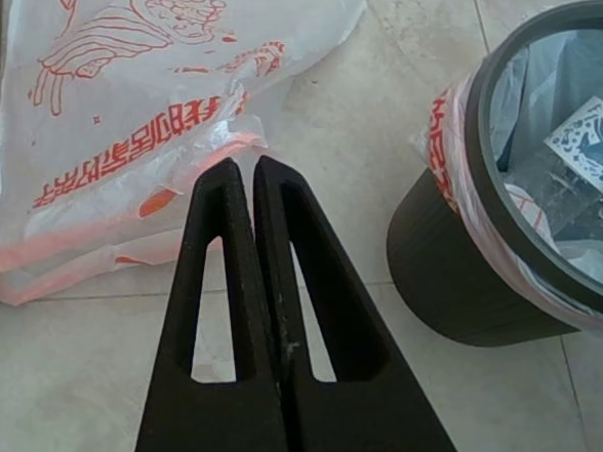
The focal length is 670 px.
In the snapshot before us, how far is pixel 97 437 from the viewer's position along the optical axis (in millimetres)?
618

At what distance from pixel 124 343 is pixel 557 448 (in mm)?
455

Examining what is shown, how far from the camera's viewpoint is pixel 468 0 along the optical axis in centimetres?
93.6

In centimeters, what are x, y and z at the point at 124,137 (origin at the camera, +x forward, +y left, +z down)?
(49.5, 13.4, -6.7)

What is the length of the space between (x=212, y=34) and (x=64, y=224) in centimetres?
29.0

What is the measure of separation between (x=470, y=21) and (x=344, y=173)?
295 millimetres

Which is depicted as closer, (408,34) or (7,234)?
(7,234)

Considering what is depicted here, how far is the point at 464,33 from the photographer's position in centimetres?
91.1

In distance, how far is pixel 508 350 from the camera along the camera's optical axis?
2.527ft

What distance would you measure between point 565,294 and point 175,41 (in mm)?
393

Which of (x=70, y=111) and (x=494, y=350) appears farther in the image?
(x=494, y=350)

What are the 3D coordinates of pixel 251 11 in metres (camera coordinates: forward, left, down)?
(0.762, 0.058, -0.245)

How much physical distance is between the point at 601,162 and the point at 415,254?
177 mm

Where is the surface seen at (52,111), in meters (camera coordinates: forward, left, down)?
(0.563, 0.218, -0.101)

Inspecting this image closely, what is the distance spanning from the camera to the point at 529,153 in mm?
597

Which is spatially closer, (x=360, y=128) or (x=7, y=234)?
(x=7, y=234)

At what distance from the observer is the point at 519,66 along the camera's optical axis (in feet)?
1.84

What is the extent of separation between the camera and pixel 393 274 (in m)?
0.76

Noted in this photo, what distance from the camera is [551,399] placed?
2.496 feet

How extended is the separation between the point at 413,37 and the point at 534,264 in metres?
0.49

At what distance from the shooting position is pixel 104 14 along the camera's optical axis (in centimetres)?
62.3
